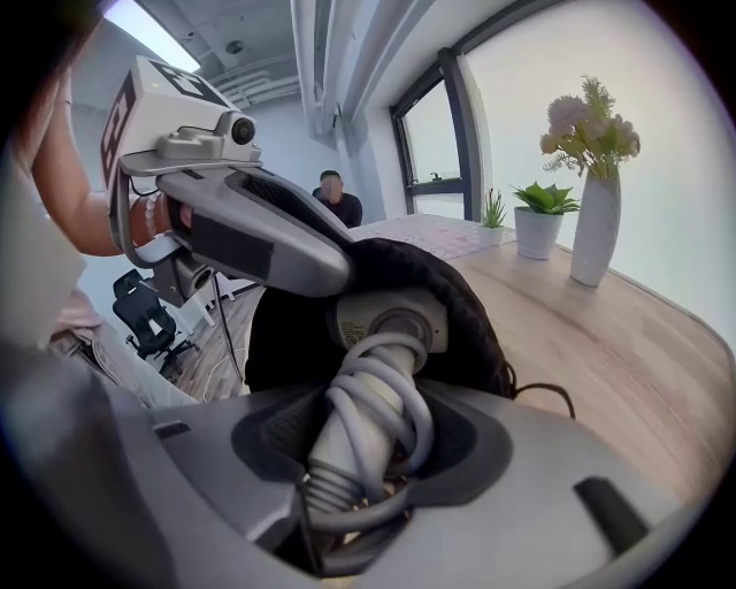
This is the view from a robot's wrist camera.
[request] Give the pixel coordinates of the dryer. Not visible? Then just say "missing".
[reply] column 380, row 335
